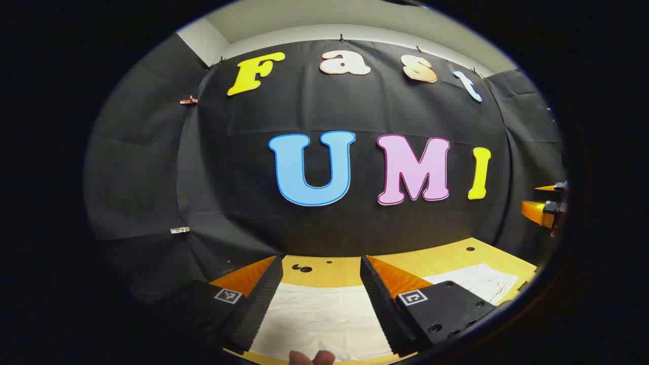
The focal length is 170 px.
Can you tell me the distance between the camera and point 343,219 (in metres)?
0.674

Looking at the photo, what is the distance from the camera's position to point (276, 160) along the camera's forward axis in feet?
1.999

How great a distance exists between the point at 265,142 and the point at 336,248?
615mm

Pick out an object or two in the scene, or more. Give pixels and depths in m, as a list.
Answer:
- yellow wooden table [436, 261]: 0.552 m

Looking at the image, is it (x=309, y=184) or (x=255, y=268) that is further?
(x=309, y=184)

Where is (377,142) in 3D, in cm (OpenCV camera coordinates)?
(21.4, -19.5, 60.1)

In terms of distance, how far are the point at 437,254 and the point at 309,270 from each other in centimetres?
64.4

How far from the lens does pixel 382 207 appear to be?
65.3 centimetres

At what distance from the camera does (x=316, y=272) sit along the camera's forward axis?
607mm

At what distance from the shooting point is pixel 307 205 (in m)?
0.634

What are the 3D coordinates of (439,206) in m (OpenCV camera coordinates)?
(0.549, 0.113, 0.629)

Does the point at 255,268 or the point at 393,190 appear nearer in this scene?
the point at 255,268

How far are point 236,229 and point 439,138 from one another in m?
1.099

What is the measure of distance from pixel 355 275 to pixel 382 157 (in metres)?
0.561

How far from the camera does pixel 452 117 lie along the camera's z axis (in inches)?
21.89

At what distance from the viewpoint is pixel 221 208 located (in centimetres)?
67.0

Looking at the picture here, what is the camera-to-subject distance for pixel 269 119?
1.929ft
